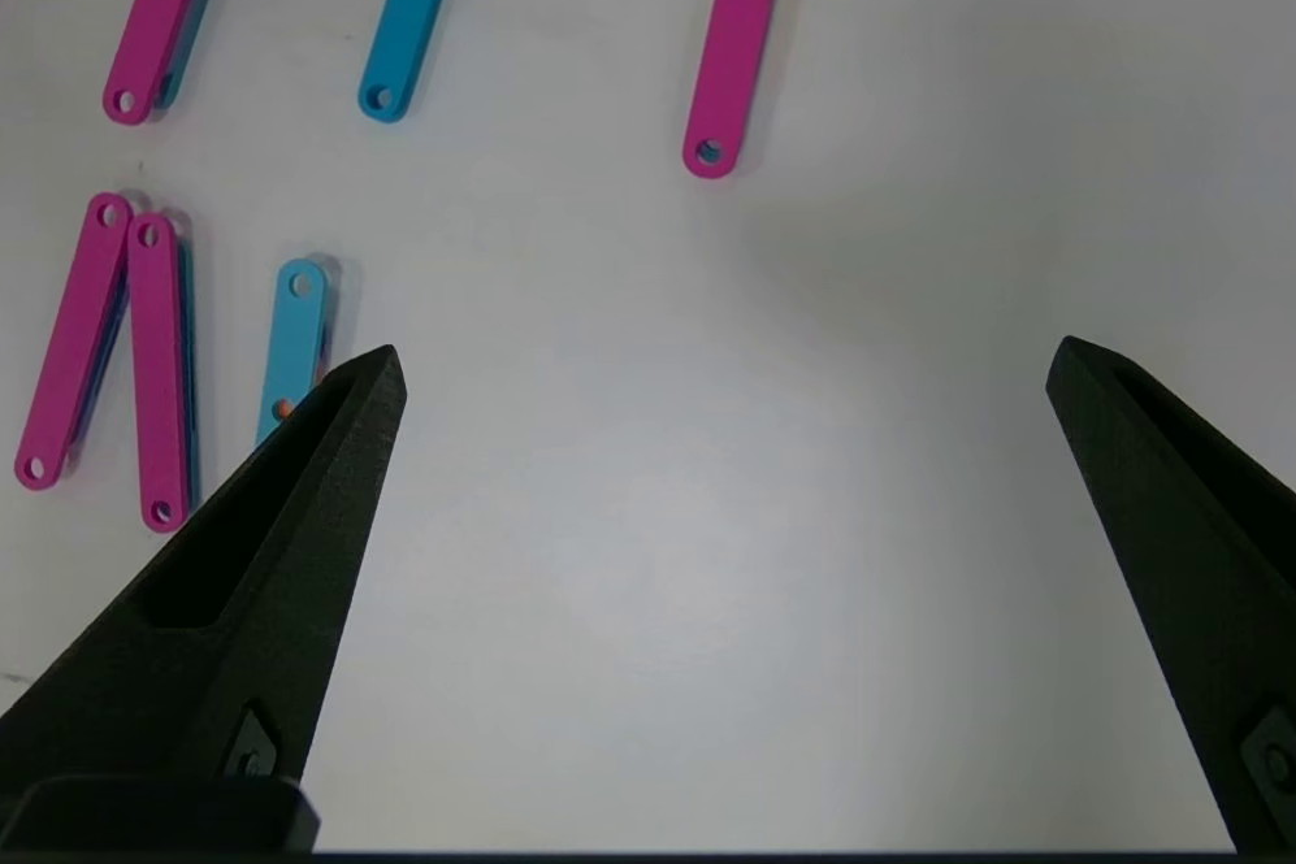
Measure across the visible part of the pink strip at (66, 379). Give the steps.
True size ≈ 13.0 cm
Edge pixels: (36, 489), (119, 197)
Size in pixels = √((119 - 36)² + (489 - 197)²) = 304 px
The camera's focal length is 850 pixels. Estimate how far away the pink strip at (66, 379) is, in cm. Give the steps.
Distance from the camera = focal length × true size / size in pixels = 850 × 13.0 / 304 = 36.3 cm
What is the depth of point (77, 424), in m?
0.353
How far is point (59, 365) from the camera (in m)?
0.347
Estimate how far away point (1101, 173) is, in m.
0.286
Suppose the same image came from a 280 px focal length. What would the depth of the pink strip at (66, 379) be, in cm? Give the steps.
Distance from the camera = focal length × true size / size in pixels = 280 × 13.0 / 304 = 12.0 cm
